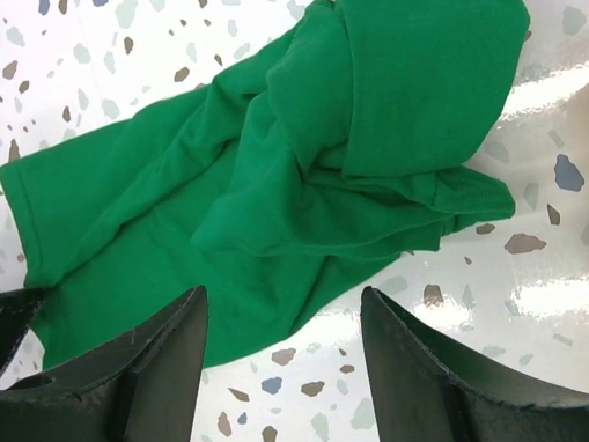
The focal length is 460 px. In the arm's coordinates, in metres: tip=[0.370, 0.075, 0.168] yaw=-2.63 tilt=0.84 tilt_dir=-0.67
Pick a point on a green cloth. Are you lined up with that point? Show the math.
Green cloth: at (269, 185)
Going straight down, the gripper lands at: (355, 259)
Error right in the image ≈ -0.026 m
Error up in the image ≈ 0.038 m
Image right, in the arm's axes = (cos(yaw), sin(yaw)) = (cos(-2.63), sin(-2.63)) = (-0.872, -0.490)
Image up, in the arm's axes = (-sin(yaw), cos(yaw)) = (0.490, -0.872)
Move = error right × image right + error up × image up = -0.026 × (-0.872, -0.490) + 0.038 × (0.490, -0.872) = (0.041, -0.020) m
Goal = tip + move = (0.370, 0.075) + (0.041, -0.020) = (0.411, 0.055) m
Length of the move = √(0.041² + (-0.020)²) = 0.046 m
Lined up (within 0.02 m)? 0.046 ≥ 0.02, so no
